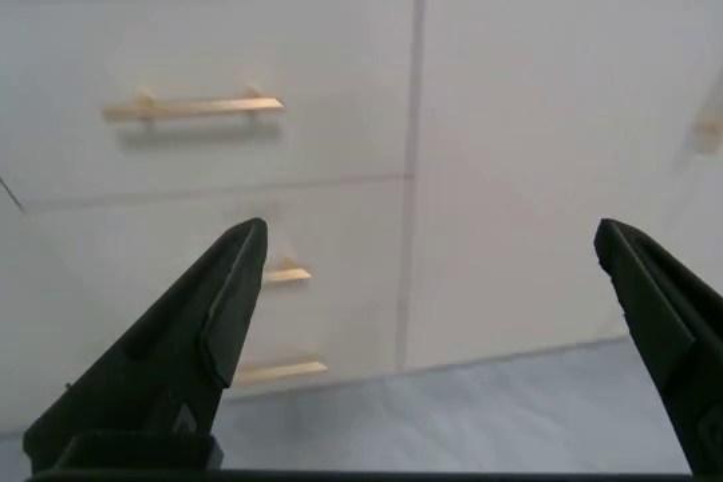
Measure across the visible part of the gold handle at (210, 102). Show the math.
Real size ≈ 15.2 cm
Endpoints: (103, 109), (277, 99)
Size in the image = sqrt((277 - 103)^2 + (109 - 99)^2) = 174 px
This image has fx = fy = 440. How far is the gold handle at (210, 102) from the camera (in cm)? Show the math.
Depth = focal length * real size / size in the image = 440 * 15.2 / 174 = 38.4 cm
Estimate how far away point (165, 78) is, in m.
0.381
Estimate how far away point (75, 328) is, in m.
0.559
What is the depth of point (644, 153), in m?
0.565
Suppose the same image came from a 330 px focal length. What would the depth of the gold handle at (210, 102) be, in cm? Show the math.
Depth = focal length * real size / size in the image = 330 * 15.2 / 174 = 28.8 cm
